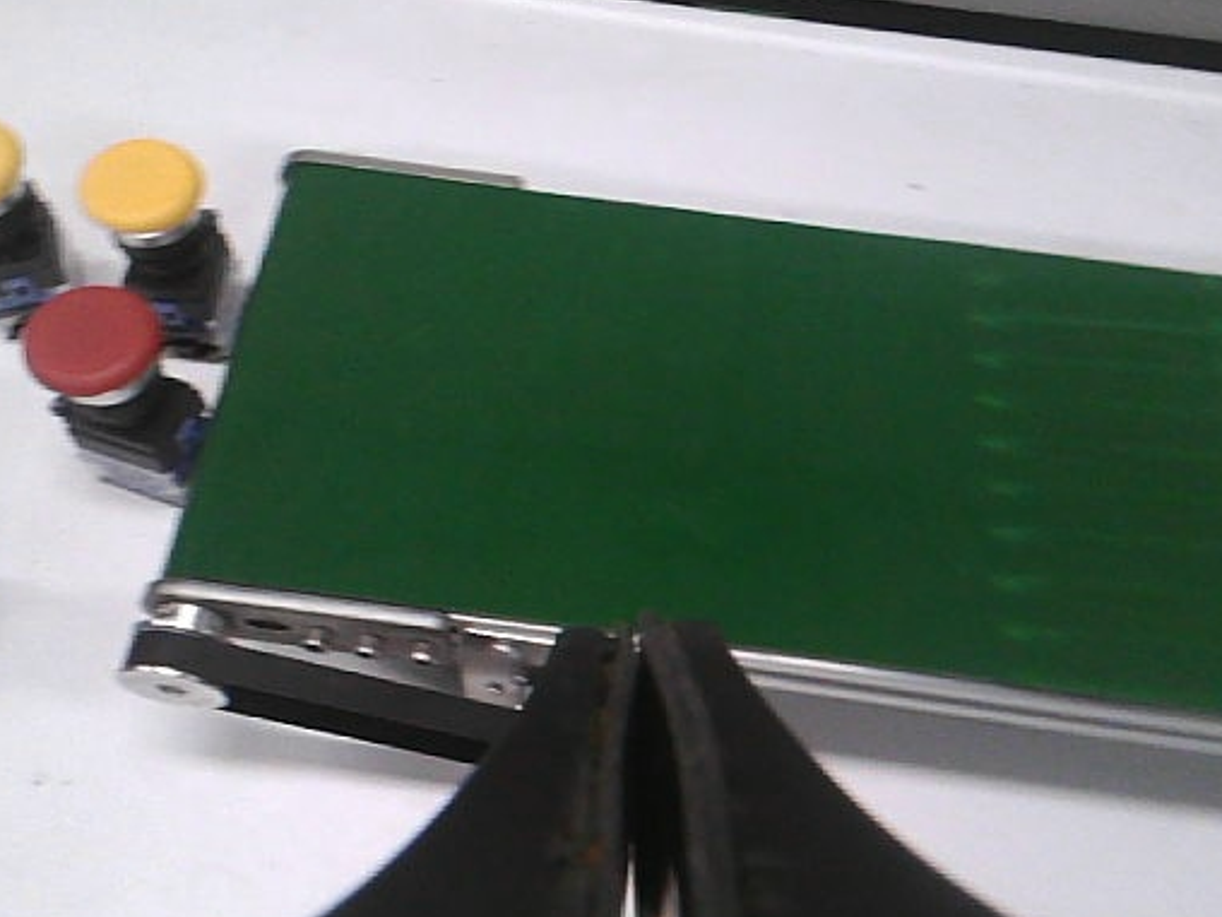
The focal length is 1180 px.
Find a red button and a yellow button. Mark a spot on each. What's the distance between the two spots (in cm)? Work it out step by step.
Red button: pixel (95, 335), depth ~ 33.9 cm
Yellow button: pixel (143, 186), depth ~ 36.8 cm
Gap in the image plane ~ 4.9 cm
Depth gap = 36.8 - 33.9 = 2.9 cm
Total distance = sqrt(gap in the image plane**2 + depth gap**2) = sqrt(4.9**2 + 2.9**2) = 5.7 cm
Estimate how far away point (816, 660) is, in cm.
31.1
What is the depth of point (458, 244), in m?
0.372
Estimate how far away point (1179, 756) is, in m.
0.377
